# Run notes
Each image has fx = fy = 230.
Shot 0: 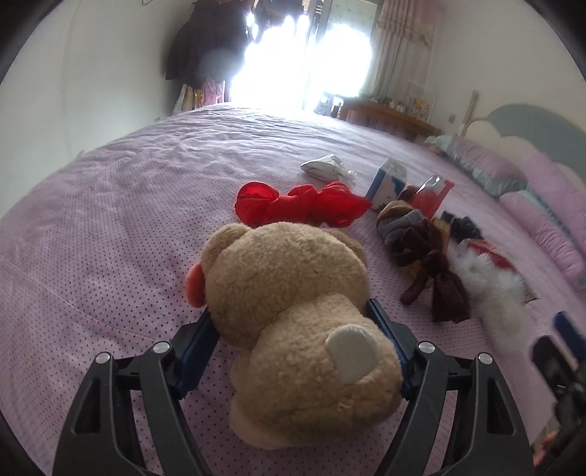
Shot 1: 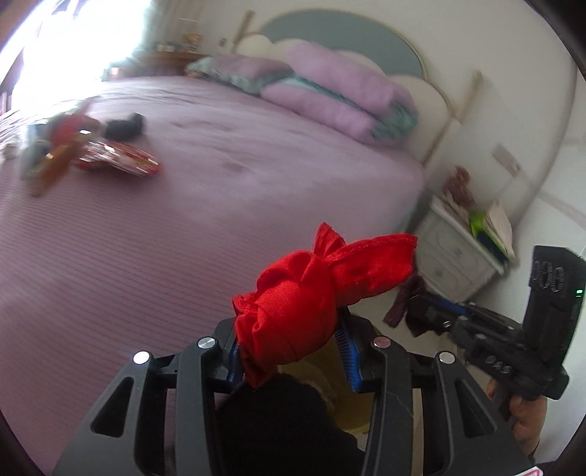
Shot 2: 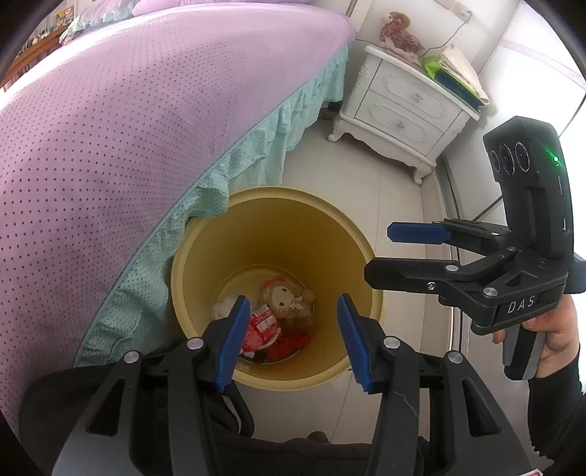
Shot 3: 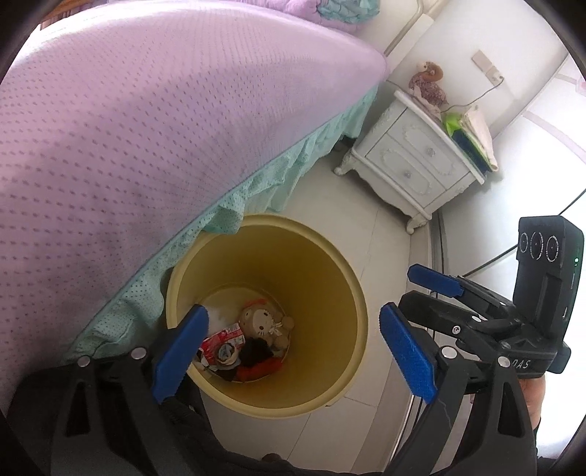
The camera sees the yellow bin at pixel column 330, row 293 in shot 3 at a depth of 39.7 cm.
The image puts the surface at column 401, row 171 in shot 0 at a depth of 27.1 cm.
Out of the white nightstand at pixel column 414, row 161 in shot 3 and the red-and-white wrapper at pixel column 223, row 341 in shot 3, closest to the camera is the red-and-white wrapper.
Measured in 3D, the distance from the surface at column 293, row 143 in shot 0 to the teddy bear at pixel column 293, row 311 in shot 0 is 45.8 cm.
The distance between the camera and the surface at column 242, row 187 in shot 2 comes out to 38.4 cm.
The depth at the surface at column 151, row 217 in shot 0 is 17.9 cm.
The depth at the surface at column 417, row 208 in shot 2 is 84.6 cm.
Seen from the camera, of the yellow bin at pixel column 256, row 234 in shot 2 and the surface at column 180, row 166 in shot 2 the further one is the yellow bin at pixel column 256, row 234 in shot 2.
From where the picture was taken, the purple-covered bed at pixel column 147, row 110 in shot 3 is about 6.3 cm away.
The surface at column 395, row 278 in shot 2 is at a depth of 11.2 cm.
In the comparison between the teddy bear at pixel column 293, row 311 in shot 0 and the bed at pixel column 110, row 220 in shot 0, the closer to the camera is the teddy bear.
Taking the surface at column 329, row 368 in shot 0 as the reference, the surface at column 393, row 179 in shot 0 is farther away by 17.5 cm.
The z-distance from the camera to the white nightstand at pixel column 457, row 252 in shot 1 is 83.6 cm.
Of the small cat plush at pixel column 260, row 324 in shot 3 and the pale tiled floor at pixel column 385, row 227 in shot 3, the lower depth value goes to the small cat plush.
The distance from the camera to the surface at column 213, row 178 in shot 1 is 23.8 cm.
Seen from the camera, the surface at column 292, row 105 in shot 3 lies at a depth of 18.9 cm.
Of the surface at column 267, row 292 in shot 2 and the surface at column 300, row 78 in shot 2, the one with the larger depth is the surface at column 267, row 292 in shot 2.
